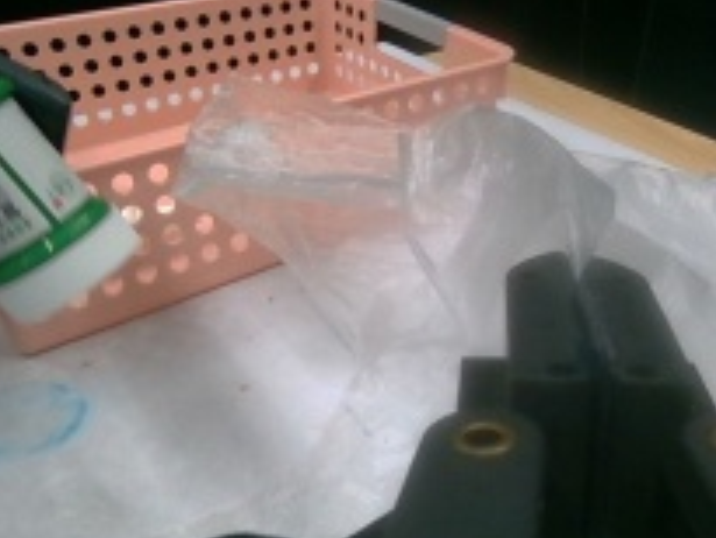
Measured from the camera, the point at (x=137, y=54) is fifty-two centimetres away.
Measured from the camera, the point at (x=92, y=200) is twenty-two centimetres away.
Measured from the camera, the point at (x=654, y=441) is seven centimetres away.
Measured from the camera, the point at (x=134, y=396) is thirty-three centimetres away.
